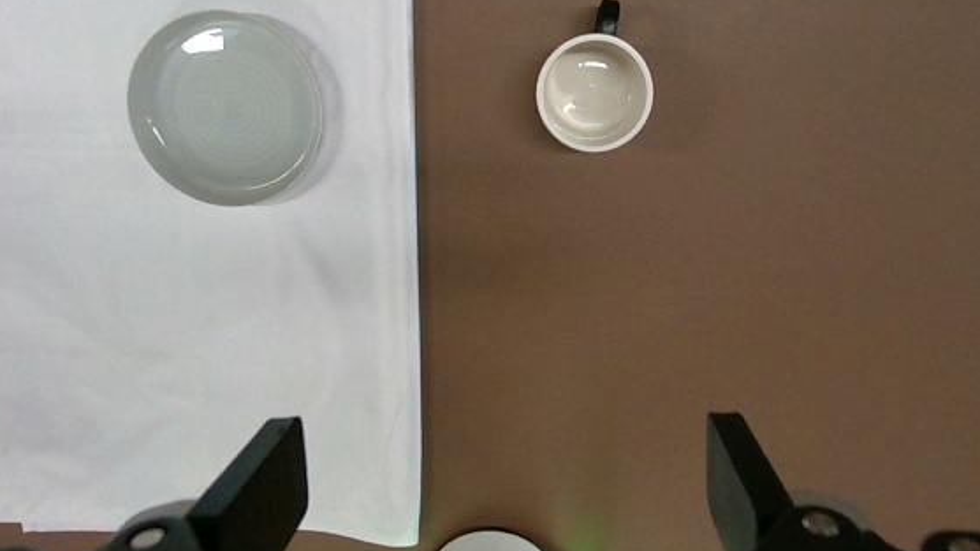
Q1. Horizontal direction for moving the white mug to the gray plate seen at column 226, row 106? (left/right)
[a] right
[b] left
A1. b

Q2. Check this for me: is the gray plate seen at column 226, row 106 wider than 400 millimetres?
[a] No
[b] Yes
A2. a

